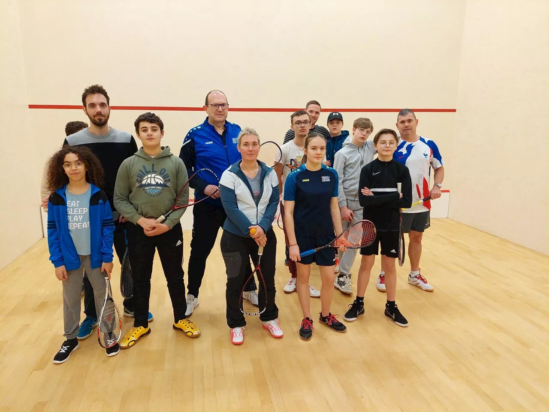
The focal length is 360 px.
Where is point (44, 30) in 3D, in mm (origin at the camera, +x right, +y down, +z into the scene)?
(-2584, -1976, 4078)

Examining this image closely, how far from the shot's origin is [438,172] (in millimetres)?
2957

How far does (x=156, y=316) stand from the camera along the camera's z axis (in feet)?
8.16

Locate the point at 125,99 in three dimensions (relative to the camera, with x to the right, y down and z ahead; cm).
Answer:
(-180, -128, 438)

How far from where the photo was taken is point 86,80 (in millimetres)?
4262

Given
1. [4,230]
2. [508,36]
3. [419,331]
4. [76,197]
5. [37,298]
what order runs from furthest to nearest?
[508,36] > [4,230] > [37,298] > [419,331] > [76,197]

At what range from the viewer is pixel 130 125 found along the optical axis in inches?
176

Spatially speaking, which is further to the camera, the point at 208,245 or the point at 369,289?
the point at 369,289

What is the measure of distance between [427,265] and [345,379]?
1931 millimetres

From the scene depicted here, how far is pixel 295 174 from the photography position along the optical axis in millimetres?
2088

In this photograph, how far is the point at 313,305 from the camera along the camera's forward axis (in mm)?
2648

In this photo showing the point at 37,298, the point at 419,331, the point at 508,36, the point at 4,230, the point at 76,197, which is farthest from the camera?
the point at 508,36

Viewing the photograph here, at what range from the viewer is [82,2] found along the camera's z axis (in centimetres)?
410

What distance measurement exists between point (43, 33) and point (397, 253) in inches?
175

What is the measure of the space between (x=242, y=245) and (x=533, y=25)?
13.2 ft

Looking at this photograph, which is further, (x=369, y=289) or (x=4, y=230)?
(x=4, y=230)

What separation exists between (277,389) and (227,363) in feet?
1.13

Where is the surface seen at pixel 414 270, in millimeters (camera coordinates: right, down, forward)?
(1159, 534, 3000)

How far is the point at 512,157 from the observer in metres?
4.18

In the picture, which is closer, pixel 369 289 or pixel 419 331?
pixel 419 331

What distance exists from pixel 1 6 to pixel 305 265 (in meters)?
4.01

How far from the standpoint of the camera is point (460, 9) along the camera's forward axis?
4.82 metres

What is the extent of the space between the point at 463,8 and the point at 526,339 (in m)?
4.43
